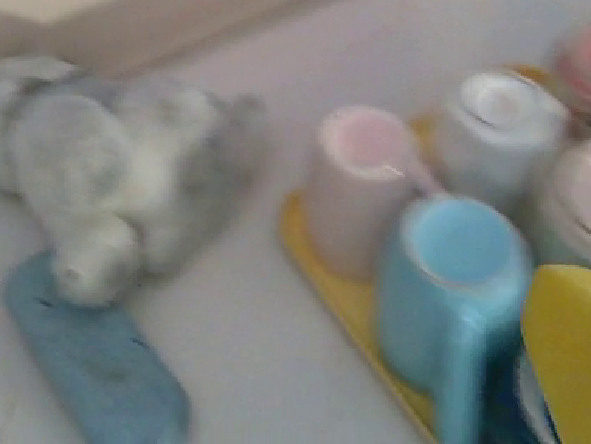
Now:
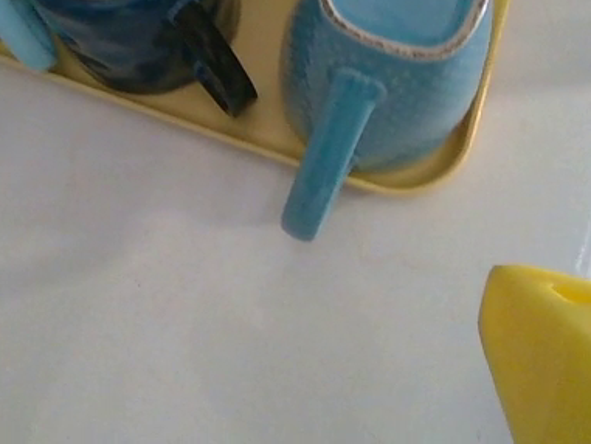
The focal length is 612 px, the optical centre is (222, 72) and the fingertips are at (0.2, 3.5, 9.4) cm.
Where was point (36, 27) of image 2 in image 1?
[478, 430]
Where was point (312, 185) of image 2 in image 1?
out of view
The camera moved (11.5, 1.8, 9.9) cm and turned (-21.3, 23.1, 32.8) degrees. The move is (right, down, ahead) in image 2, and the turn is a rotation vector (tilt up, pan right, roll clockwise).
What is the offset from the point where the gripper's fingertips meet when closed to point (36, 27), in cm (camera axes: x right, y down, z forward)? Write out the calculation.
Match in image 1: (478, 430)
Lens distortion: small
Corrected for the turn = (478, 430) rotated by (21.3, -23.1, -32.8) degrees = (280, 65)
Disparity in x = 280 - 36 = 244 px
Pixels from centre = 280 - 222 = 58 px
Depth = (focal length * move right - pixels from centre * move ahead) / disparity = (612 * 11.5 - 58 * 9.9) / 244 = (7038 - 574.2) / 244 = 6463.8 / 244 = 26.5 cm
Right of the camera = (x - centre x) * depth / focal length = (36 - 222) * 26.5 / 612 = -8.1 cm
Down from the camera = (y - centre y) * depth / focal length = (27 - 72) * 26.5 / 612 = -1.9 cm
From the fingertips = (right, down, depth) - fingertips = (-8.1, -1.9, 26.5) - (0.2, 3.5, 9.4) = (-8.3, -5.4, 17.1) cm
Between the fingers? no
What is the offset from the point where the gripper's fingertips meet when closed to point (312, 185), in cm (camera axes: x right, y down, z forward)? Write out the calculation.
Match in image 1: out of view, so can't triangulate
Depth: about 21.0 cm
Right of the camera = (x - centre x) * depth / focal length = (312 - 222) * 21.0 / 612 = 3.1 cm
Down from the camera = (y - centre y) * depth / focal length = (185 - 72) * 21.0 / 612 = 3.9 cm
From the fingertips = (right, down, depth) - fingertips = (3.1, 3.9, 21.0) - (0.2, 3.5, 9.4) = (2.9, 0.4, 11.6) cm
Between the fingers? no
